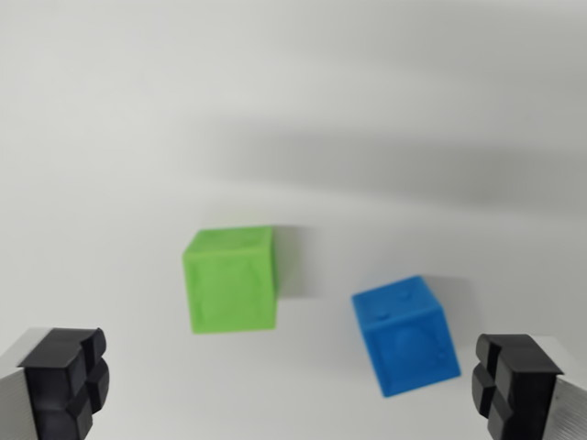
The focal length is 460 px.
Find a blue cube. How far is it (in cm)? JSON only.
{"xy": [405, 335], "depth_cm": 30.3}
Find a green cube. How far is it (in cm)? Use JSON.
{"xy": [231, 278], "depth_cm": 28.6}
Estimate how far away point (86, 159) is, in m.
0.319
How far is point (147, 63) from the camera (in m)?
0.303
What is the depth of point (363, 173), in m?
0.324
